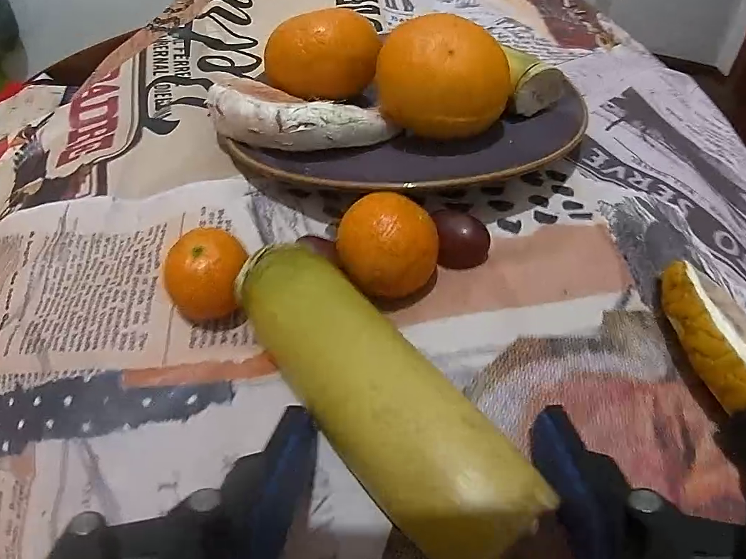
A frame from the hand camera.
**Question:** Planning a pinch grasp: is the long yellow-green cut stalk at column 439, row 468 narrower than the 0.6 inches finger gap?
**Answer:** no

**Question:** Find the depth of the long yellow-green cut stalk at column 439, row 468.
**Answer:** The long yellow-green cut stalk at column 439, row 468 sits about 8.8 centimetres away.

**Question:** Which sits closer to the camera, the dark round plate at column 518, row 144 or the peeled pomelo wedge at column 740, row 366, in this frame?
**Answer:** That would be the peeled pomelo wedge.

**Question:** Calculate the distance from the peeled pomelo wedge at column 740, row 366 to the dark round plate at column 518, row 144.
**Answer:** ~14.0 centimetres

